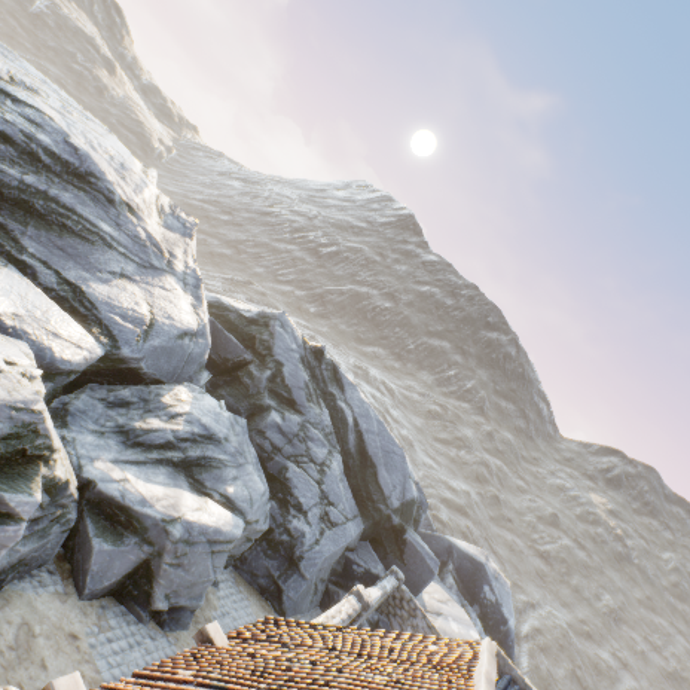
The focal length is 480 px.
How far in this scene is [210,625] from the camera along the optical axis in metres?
8.12

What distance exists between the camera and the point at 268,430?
19540 millimetres

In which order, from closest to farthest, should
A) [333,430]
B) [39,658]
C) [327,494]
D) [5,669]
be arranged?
[5,669]
[39,658]
[327,494]
[333,430]

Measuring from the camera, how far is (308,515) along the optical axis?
18.5 metres

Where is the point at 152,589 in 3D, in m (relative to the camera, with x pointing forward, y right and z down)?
(11.95, -4.53, 5.73)

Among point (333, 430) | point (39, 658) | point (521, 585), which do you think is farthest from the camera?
point (521, 585)

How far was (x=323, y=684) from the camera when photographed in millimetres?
6401

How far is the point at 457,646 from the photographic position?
862 cm

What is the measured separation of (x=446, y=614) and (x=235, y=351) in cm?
1595

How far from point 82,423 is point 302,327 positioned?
64656 millimetres

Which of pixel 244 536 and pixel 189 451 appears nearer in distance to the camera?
pixel 189 451

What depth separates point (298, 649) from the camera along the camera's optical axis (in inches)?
316

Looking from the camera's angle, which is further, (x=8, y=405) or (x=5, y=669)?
(x=5, y=669)

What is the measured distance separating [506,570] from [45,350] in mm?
52625

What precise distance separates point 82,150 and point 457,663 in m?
17.4

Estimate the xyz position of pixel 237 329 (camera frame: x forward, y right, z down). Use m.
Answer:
(24.14, -5.38, -0.87)

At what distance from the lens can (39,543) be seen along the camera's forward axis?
10.1 m

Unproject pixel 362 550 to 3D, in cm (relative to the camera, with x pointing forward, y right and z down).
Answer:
(2185, 81, 900)

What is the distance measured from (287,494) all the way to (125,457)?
7.35m

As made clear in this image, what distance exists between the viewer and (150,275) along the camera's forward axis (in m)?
16.8

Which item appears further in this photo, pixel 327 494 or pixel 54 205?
pixel 327 494

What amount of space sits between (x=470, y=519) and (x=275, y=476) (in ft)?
131

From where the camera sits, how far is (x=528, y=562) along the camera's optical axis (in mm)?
57915
